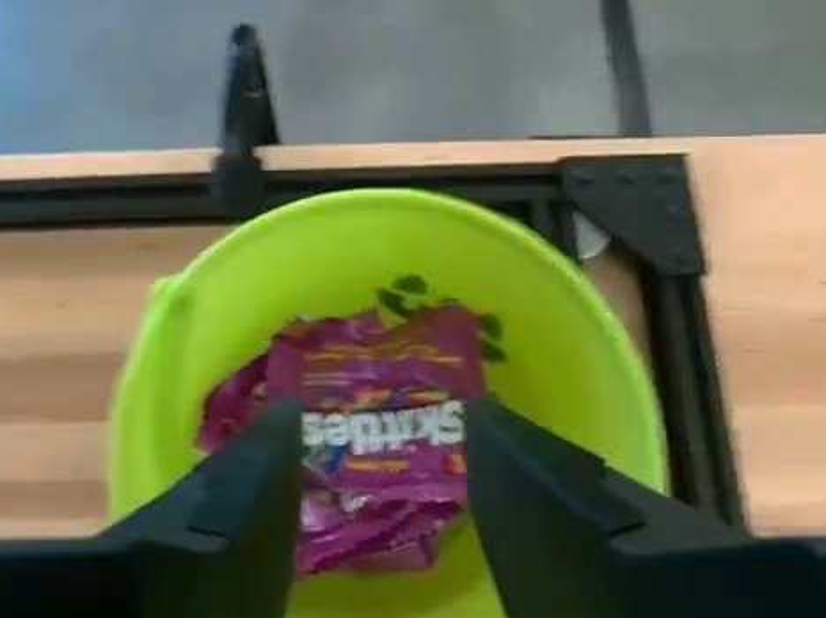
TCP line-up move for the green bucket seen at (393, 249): Right: 1 cm; up: 1 cm.
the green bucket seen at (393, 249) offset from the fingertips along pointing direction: 9 cm.
